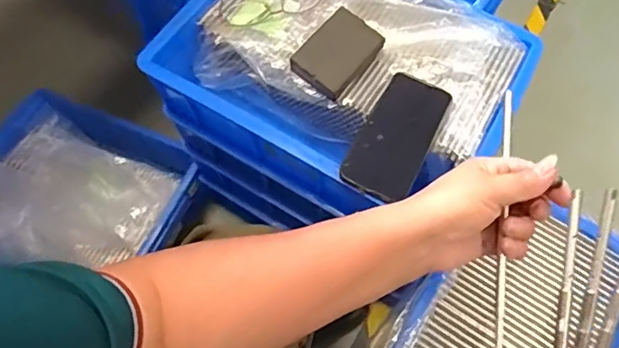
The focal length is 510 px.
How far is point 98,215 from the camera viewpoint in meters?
0.835

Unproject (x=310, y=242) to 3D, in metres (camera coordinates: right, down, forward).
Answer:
(0.001, 0.048, 0.362)

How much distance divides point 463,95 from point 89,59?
39.79 inches

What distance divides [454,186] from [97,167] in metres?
0.638

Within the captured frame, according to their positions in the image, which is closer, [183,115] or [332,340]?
[183,115]

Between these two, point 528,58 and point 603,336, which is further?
point 528,58

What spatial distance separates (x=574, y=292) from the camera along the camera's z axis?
352mm

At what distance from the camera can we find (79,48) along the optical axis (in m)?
1.250

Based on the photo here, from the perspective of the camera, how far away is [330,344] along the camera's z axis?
864 millimetres

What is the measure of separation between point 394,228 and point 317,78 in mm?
275

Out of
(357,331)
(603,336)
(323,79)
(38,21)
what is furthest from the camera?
(38,21)

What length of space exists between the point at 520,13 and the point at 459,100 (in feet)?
2.168

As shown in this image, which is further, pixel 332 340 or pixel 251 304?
pixel 332 340

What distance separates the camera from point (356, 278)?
0.367 meters

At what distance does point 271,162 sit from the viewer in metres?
0.635

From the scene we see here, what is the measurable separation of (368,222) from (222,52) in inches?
13.92

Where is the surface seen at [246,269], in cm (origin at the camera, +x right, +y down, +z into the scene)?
(-4.2, 6.4, 35.4)

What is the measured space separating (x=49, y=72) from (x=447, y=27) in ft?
3.387

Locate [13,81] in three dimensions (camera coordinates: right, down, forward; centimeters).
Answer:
(-69.2, -22.1, 124.9)

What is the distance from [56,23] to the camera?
1.216 metres

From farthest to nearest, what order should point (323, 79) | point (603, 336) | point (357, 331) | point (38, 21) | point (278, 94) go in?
point (38, 21), point (357, 331), point (278, 94), point (323, 79), point (603, 336)

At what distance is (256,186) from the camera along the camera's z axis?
2.601 ft

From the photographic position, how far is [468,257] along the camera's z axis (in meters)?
0.390
